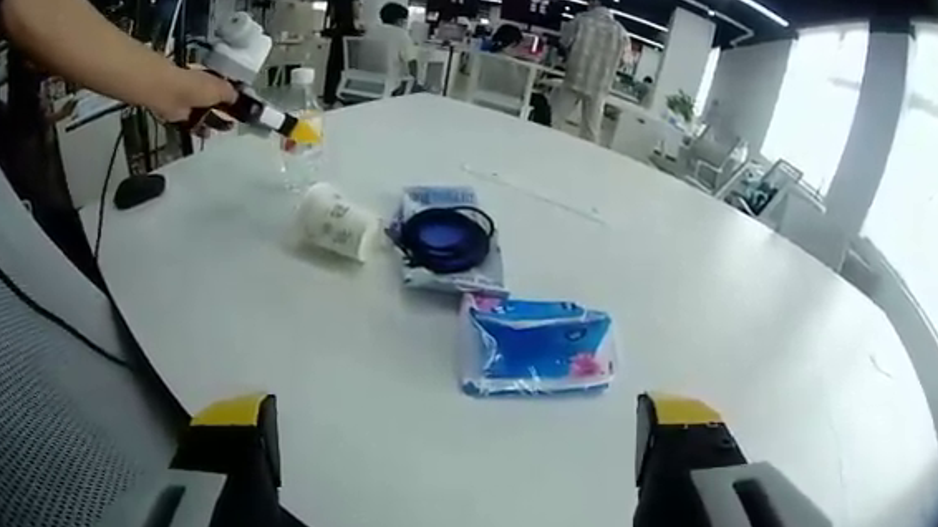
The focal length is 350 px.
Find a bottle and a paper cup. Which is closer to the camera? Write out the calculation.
Bottle: at (300, 156), depth ≈ 42.8 cm
Paper cup: at (343, 229), depth ≈ 33.5 cm
Compare the depths: 33.5 < 42.8
Answer: paper cup
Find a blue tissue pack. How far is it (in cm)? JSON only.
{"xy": [524, 347], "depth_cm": 26.9}
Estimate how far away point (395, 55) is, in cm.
269.3
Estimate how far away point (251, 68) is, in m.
0.295
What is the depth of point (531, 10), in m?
2.648
